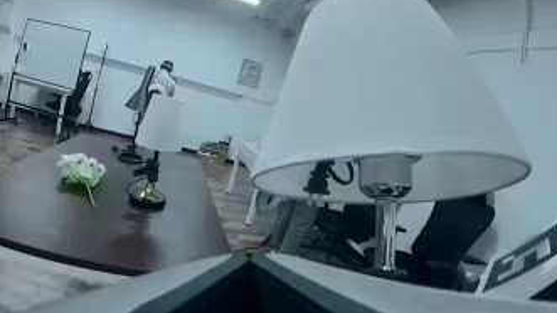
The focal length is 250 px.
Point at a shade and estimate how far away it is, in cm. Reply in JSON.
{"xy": [162, 125], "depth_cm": 77.3}
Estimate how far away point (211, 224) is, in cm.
81.4
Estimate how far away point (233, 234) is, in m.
2.24
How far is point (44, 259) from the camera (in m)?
0.42
